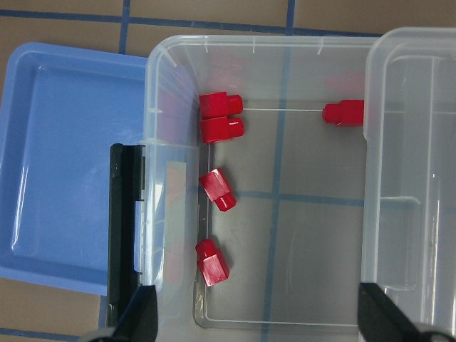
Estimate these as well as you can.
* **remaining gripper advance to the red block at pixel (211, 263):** 10.7 in
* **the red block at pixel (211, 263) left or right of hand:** left
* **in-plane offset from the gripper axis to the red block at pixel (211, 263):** 1.6 in to the left, then 3.7 in down
